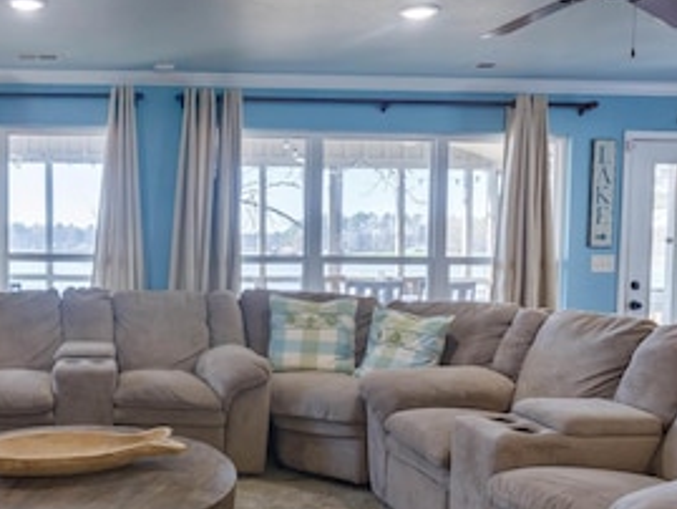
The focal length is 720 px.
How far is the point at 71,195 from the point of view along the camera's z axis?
16.1ft

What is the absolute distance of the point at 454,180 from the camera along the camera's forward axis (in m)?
5.73

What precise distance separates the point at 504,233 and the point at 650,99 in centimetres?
156

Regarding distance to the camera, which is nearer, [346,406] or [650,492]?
[650,492]

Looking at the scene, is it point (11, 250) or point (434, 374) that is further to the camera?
point (11, 250)

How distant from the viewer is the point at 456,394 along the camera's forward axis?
378 centimetres

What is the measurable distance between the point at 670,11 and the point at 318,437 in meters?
2.47

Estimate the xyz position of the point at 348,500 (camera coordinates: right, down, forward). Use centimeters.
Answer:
(3, 125, 375)

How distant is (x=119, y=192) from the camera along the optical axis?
15.8ft

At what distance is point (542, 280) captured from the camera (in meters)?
5.64

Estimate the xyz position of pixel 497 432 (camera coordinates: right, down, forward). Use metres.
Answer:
(0.55, 0.66, 2.86)

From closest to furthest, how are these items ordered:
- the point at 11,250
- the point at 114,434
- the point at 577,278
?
the point at 114,434 → the point at 11,250 → the point at 577,278

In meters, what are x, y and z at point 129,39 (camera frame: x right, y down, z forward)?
(-1.20, -1.25, 4.05)

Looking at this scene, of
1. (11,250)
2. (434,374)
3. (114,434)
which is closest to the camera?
(114,434)

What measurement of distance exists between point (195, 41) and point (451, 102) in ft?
7.06

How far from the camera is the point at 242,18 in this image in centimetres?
381

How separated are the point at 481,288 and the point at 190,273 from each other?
2207 millimetres

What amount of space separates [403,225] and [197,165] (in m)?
1.63

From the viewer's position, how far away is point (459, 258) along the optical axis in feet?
18.9

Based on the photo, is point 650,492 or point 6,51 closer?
point 650,492

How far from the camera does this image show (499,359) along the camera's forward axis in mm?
4175

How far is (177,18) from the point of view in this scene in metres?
3.73

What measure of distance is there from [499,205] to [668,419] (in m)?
2.82
